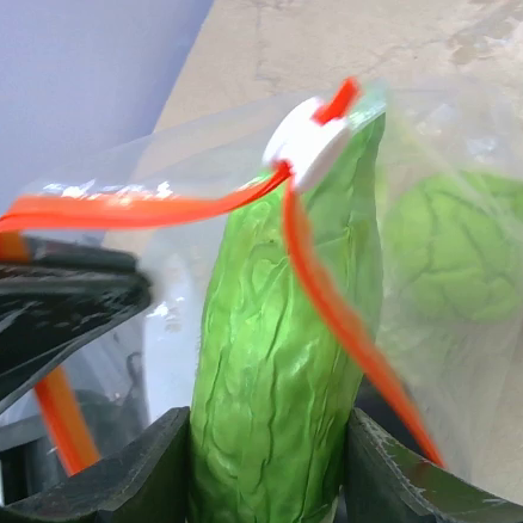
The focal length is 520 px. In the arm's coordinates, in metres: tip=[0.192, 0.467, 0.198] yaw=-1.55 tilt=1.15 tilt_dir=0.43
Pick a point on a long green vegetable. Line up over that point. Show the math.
Long green vegetable: pixel (278, 376)
Spot straight below the gripper: (489, 423)
Offset right in the image ≈ 0.022 m (measured parallel to the ground, though from here the point appears left of the landing spot)
Offset up in the image ≈ 0.010 m
Image right, in the arm's axes = (cos(yaw), sin(yaw)) = (cos(-1.55), sin(-1.55)) = (0.021, -1.000)
Image up, in the arm's axes = (-sin(yaw), cos(yaw)) = (1.000, 0.021)
Move = offset right * image right + offset up * image up = 0.022 * (0.021, -1.000) + 0.010 * (1.000, 0.021) = (0.010, -0.022) m
New position = tip + move = (0.192, 0.467) + (0.010, -0.022) = (0.202, 0.445) m
Distance to move = sqrt(0.010^2 + (-0.022)^2) = 0.024 m
Lined up before moving (within 0.02 m)? 0.024 >= 0.02, so no
